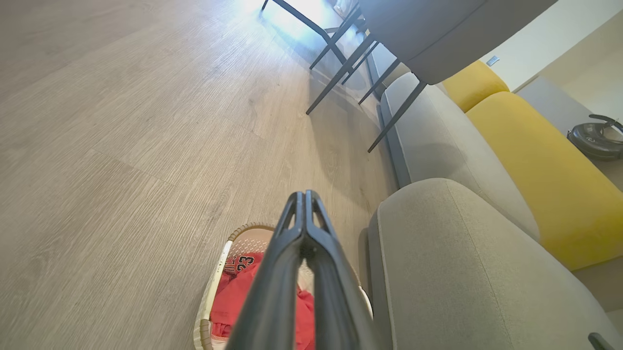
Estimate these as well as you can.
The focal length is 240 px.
**Question:** what depth is the point at column 456, row 62 at
Use inches. No need to be exact. Use a full sentence.
**Answer:** The range from the camera to the point at column 456, row 62 is 36 in.

**Question:** Tell me if the point at column 441, row 19 is beyond 42 in from the camera. Answer yes or no.
**Answer:** no

**Question:** quick q: the point at column 163, row 332 farther from cam than the point at column 497, row 216? Answer yes or no.
**Answer:** no

**Question:** what depth is the point at column 160, row 144 at
Use inches. No need to be exact. Use a full sentence.
**Answer:** Looking through the camera, the point at column 160, row 144 is about 23 in away.

**Question:** How far off is the point at column 301, row 65 from whoever took this picture? Use inches. No need to be exact. Use a full sentence.
**Answer:** Along the camera's viewing axis, the point at column 301, row 65 is 54 in out.

**Question:** Depth reading at the point at column 259, row 87? Use inches. No need to be exact. Use a full sentence.
**Answer:** From the lens, the point at column 259, row 87 is about 39 in away.

